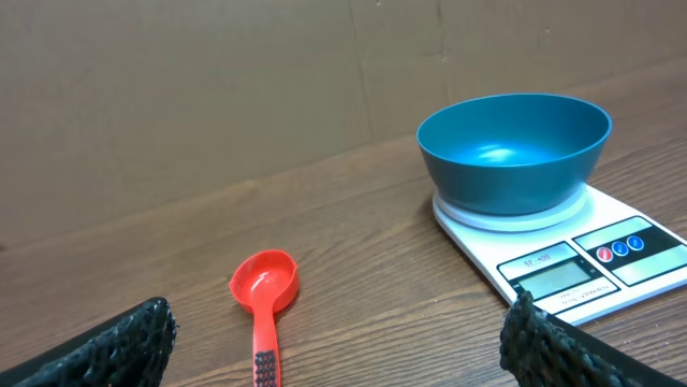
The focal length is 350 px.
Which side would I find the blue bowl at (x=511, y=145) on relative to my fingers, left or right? right
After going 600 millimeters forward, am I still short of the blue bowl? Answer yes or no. no
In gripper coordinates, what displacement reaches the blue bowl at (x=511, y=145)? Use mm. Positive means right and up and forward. 191, -53, 311
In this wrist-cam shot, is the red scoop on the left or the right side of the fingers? left
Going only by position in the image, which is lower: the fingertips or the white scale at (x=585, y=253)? the fingertips
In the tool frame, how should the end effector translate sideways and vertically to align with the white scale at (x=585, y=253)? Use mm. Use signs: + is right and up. 198, -96
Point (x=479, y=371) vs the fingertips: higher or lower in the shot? lower
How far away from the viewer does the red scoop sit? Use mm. 349
